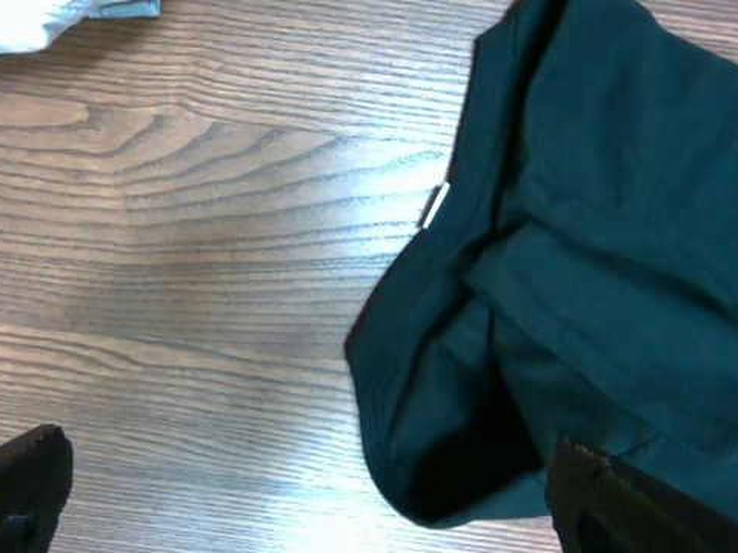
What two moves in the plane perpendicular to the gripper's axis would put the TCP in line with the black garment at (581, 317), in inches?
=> 5.7 inches to the right, 2.5 inches down.
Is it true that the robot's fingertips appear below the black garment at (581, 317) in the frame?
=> Yes.
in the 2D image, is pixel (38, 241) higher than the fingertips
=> Yes.
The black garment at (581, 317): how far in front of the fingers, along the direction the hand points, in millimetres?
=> 160 millimetres.
